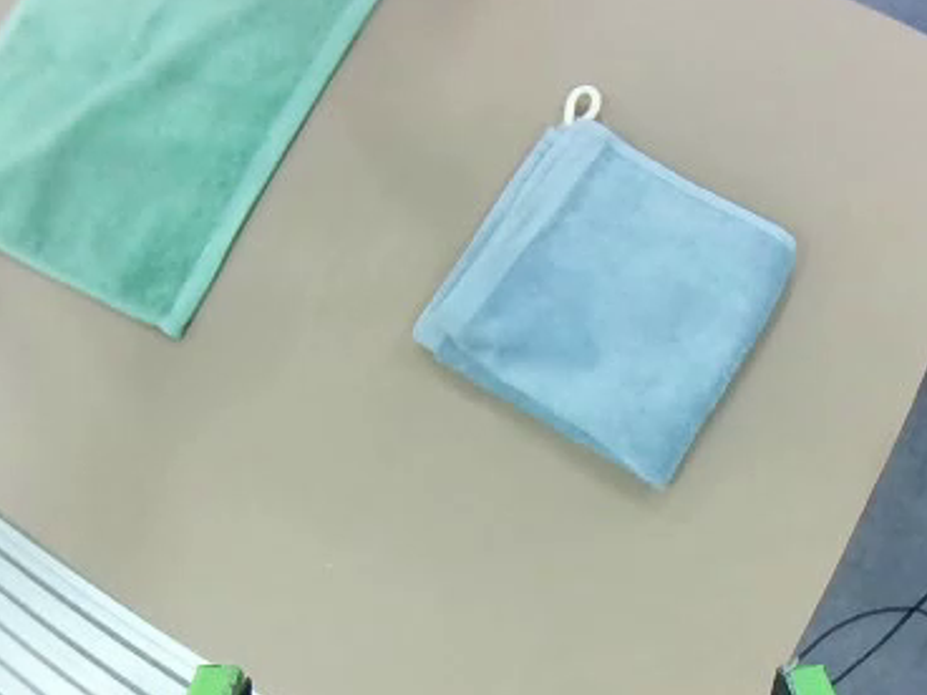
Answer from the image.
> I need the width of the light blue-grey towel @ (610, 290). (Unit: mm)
It's about 179 millimetres across.
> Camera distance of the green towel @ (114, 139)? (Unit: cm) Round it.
62 centimetres.
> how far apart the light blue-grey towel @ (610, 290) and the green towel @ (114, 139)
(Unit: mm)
Somewhere around 394 millimetres.
